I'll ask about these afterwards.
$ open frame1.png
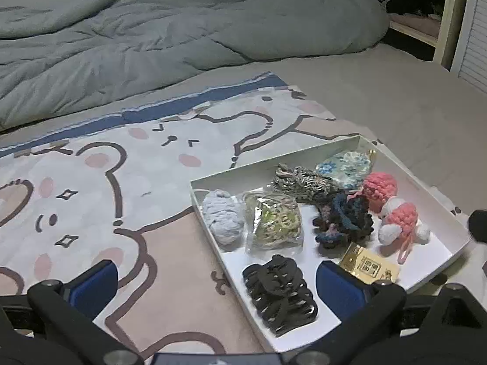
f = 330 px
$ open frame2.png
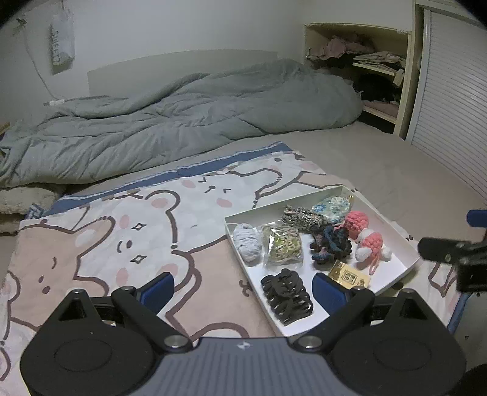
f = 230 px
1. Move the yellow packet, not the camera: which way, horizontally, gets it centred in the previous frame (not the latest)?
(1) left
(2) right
(1)
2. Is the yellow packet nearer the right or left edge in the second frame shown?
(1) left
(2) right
(2)
